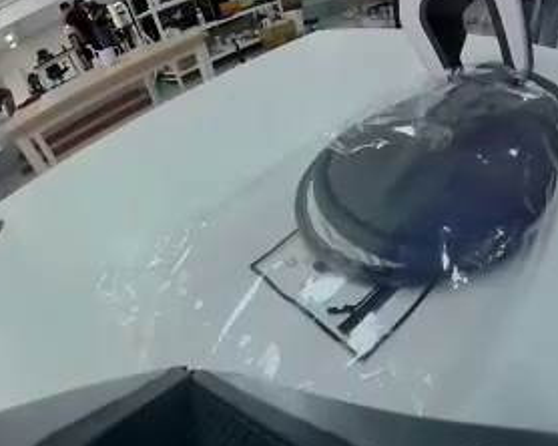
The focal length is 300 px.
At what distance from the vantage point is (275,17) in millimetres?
4098

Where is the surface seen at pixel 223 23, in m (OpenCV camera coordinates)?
(-0.644, -2.909, 3.910)

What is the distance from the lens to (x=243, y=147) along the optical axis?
0.279 metres

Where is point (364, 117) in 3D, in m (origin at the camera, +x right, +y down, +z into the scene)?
(0.082, -0.097, 0.284)

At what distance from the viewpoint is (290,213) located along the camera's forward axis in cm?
20.0

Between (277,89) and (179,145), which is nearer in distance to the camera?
(179,145)

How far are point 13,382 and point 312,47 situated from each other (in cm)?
60.7

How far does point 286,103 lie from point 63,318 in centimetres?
30.8

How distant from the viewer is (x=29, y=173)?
102.17 inches

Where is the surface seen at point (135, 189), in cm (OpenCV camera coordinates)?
(-13.0, -3.1, 25.4)

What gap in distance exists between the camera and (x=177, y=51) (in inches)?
48.87

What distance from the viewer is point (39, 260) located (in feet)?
0.646

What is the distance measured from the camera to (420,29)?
0.240m

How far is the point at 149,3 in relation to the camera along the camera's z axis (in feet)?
9.368

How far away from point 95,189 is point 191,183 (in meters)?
0.117

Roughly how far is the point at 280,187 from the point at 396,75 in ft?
0.809

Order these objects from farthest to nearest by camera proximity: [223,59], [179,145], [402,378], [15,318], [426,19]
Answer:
[223,59], [179,145], [426,19], [15,318], [402,378]

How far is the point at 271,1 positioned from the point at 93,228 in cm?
484.4

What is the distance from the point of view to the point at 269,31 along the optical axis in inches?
153.00

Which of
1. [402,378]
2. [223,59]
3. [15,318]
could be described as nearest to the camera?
[402,378]

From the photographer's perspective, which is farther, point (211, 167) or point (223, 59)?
point (223, 59)

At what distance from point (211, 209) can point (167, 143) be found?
5.90 inches

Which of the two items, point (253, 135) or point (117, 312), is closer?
point (117, 312)
